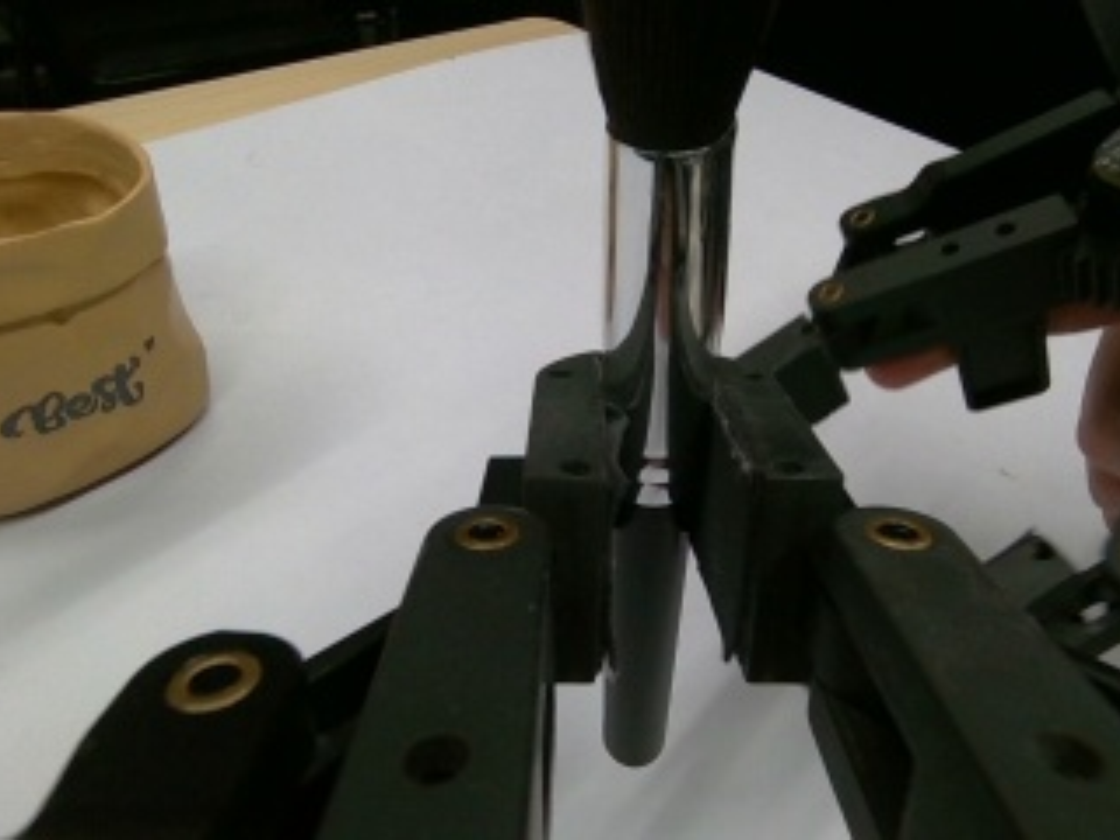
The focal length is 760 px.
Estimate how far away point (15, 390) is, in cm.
17.5
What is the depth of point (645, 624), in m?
0.111
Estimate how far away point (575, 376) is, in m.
0.102
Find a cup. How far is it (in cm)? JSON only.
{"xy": [26, 316], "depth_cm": 16.8}
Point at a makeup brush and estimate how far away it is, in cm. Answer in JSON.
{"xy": [666, 246], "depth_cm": 8.2}
